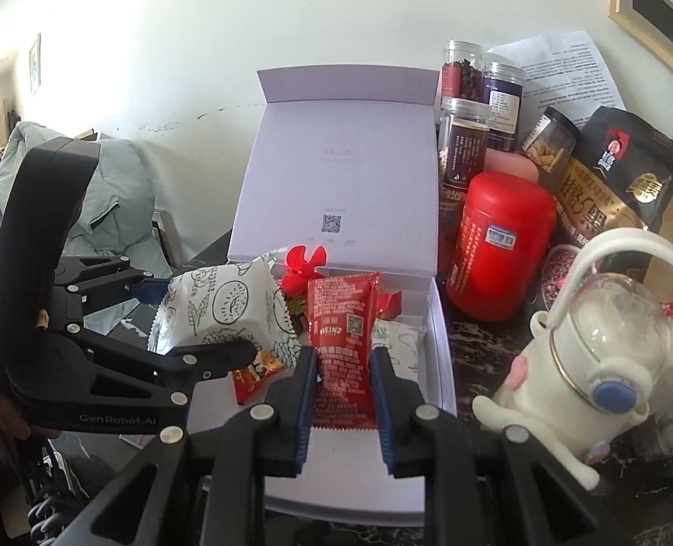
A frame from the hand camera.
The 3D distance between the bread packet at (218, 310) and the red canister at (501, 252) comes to twenty-five centimetres.
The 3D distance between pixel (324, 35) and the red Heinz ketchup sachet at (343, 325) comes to fifty-one centimetres.
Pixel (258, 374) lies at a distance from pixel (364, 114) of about thirty-two centimetres.
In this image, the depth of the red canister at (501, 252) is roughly twenty-six centimetres.
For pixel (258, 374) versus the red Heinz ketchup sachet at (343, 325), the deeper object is pixel (258, 374).
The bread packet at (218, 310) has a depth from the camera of fifteen centimetres.
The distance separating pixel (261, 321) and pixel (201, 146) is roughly sixty-five centimetres.
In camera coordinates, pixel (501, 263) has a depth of twenty-seven centimetres.
